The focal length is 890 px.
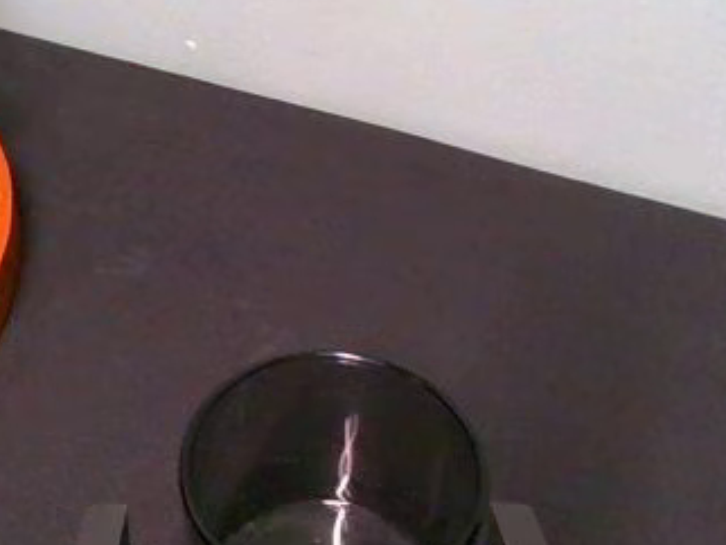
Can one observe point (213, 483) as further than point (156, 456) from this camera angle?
No

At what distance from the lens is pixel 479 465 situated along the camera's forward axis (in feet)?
0.62

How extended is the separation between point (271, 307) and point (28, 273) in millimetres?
91

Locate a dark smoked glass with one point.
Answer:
[334,489]

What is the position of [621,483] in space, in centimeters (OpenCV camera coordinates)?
(7.3, 6.0, 26.2)

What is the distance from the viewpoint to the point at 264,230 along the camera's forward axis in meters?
0.34

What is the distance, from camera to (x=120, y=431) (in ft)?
0.86

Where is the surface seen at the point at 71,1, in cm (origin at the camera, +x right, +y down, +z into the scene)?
(-15.4, -14.3, 45.4)

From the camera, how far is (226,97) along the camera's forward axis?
42.0 cm

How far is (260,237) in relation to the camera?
0.34 metres

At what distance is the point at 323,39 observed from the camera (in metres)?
0.41

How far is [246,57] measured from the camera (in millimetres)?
430

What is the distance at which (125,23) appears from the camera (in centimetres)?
44.8

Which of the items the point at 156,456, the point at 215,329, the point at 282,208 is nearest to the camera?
the point at 156,456

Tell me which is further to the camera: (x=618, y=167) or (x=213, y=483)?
(x=618, y=167)

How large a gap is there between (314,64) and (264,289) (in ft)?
0.48

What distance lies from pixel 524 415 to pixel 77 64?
297 millimetres
